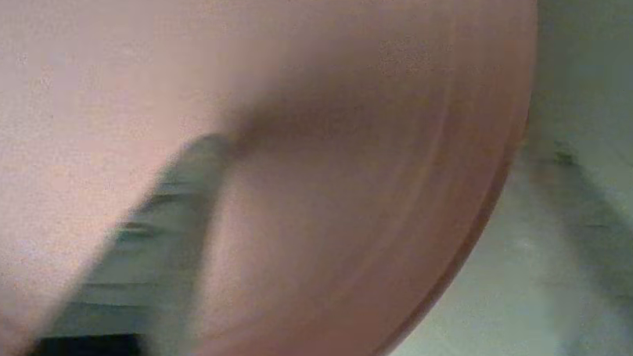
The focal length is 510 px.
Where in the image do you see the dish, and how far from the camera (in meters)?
(141, 45), 0.130 meters

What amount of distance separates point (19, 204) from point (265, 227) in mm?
64

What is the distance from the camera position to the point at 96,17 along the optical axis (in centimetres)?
13.1

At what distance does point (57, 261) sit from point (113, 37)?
60 millimetres

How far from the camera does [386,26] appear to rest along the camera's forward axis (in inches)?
5.28

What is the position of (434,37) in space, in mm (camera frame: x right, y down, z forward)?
(30, -36, 128)

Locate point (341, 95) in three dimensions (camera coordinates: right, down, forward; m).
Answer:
(0.007, -0.023, 0.137)

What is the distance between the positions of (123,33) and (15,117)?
1.40 inches

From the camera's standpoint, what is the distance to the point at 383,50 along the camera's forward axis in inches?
5.29

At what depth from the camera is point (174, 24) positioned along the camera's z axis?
13.2cm

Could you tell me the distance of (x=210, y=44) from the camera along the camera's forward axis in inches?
5.21

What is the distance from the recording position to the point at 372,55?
13.6cm

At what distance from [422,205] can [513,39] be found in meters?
0.044

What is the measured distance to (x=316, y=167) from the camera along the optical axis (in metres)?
0.138

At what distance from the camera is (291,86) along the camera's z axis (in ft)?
0.452
